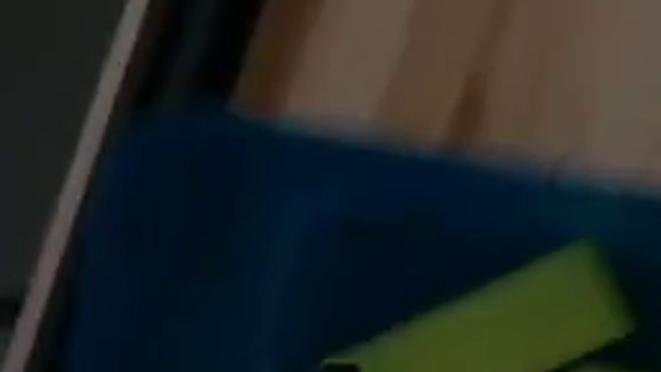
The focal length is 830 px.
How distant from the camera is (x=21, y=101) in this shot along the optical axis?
4.910 ft

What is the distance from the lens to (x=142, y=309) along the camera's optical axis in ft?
0.663

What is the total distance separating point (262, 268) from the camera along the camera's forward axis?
0.741 ft

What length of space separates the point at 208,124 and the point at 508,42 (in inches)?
3.19

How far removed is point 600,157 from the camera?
0.653ft

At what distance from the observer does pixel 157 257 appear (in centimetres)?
19.9

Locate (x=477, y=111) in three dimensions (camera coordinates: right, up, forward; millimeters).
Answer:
(38, 19, 213)

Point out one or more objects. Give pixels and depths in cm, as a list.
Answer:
- lime green blocks [493,334]: 17.6 cm

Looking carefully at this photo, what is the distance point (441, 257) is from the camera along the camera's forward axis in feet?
0.682

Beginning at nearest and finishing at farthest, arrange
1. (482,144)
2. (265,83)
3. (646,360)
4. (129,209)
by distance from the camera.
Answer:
(646,360) → (129,209) → (482,144) → (265,83)

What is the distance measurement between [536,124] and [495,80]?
0.016 metres

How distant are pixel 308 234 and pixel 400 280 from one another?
0.094ft

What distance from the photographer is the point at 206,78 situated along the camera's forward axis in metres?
0.233

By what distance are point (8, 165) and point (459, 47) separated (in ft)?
4.554

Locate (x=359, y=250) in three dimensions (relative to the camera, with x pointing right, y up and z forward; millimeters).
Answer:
(8, -17, 219)

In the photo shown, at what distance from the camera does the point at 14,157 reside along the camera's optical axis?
1.489 meters

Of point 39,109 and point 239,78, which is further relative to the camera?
point 39,109

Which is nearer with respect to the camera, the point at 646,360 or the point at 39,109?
the point at 646,360
